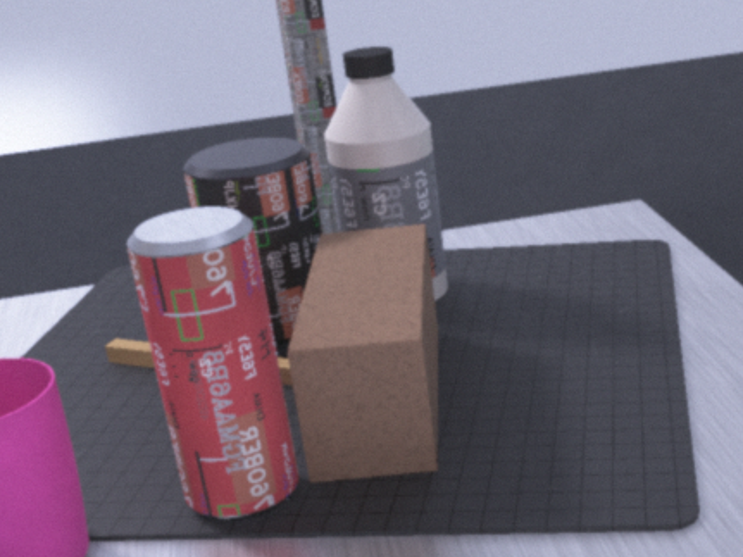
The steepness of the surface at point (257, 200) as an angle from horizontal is 90 degrees.
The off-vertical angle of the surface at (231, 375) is 0 degrees.
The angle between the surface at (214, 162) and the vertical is 88 degrees.
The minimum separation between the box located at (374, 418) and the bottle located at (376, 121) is 1.7in.
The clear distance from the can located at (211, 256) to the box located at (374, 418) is 0.2in.
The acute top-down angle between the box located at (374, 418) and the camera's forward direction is 6 degrees.
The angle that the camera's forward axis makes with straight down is 69 degrees.
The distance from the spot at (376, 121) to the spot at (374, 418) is 9.0in.
